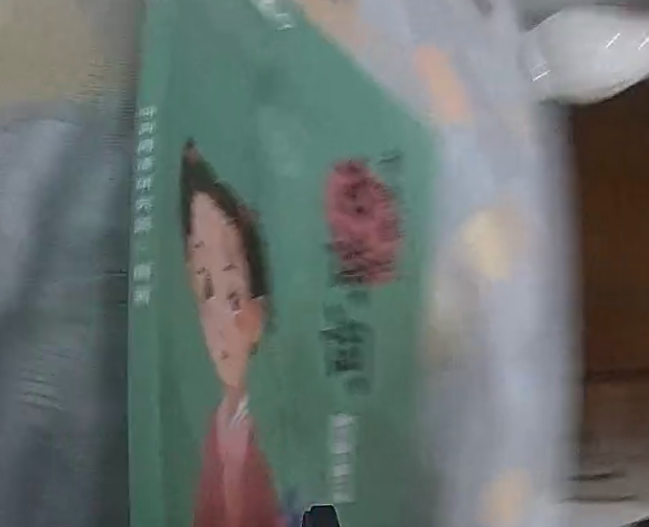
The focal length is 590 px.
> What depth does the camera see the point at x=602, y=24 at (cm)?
49.6 cm
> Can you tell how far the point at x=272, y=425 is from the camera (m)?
0.142 m
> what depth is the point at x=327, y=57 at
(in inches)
8.0 in
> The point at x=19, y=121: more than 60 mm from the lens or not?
yes
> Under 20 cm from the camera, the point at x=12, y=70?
yes
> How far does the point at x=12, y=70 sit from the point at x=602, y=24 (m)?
0.549 m
